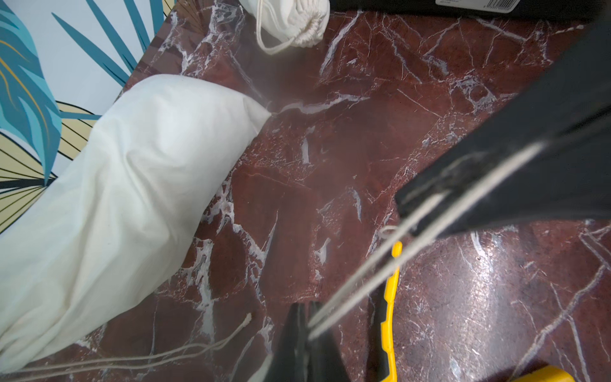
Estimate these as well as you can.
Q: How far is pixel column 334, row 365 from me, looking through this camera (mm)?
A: 61 mm.
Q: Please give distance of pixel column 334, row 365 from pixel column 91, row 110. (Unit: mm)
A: 482 mm.
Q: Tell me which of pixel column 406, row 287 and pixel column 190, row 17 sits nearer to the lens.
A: Pixel column 406, row 287.
